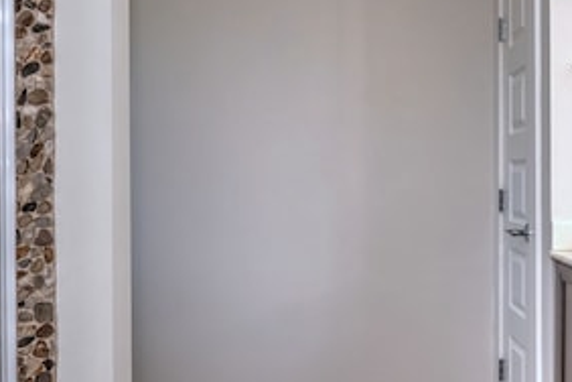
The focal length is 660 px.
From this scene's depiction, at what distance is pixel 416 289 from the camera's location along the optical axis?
300 cm

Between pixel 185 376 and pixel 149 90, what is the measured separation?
1.33 meters

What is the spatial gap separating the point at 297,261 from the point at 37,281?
133cm

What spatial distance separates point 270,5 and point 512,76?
114cm

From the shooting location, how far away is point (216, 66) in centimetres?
307

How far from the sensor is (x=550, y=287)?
2152 mm

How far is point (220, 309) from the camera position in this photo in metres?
3.09

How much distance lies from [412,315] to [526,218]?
31.3 inches

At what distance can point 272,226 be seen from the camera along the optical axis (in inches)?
120

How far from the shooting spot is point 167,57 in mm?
3104

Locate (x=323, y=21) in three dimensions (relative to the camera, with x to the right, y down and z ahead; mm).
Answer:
(181, -778, 3011)

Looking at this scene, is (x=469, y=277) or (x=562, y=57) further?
(x=469, y=277)

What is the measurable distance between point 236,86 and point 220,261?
808mm

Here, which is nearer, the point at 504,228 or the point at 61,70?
the point at 61,70

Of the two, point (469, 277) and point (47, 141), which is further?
point (469, 277)

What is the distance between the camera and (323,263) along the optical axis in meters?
3.04

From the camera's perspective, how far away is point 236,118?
3065mm

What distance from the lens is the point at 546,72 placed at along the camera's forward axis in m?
2.17

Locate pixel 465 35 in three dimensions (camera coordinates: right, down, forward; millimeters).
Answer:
(828, -712, 2940)

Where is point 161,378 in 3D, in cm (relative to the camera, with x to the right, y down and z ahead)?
(-56, 87, 314)

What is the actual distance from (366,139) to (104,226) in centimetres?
143
